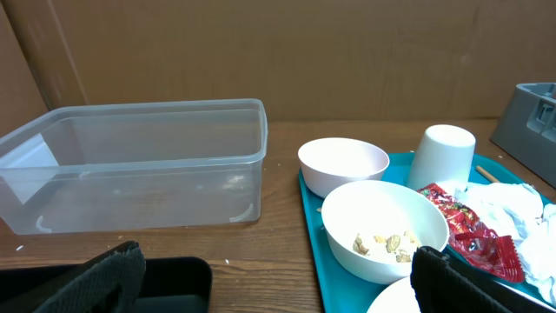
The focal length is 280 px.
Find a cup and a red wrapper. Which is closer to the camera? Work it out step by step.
Cup: pixel (440, 165), depth ≈ 34.8 cm
Red wrapper: pixel (487, 250), depth ≈ 26.3 cm
Compare the depths: 26.3 < 34.8
Closer: red wrapper
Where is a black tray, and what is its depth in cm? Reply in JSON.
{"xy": [178, 276], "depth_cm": 25.5}
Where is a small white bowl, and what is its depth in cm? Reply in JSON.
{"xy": [340, 161], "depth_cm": 42.3}
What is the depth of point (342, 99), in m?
0.588
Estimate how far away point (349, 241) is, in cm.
30.2
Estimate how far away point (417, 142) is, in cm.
51.8
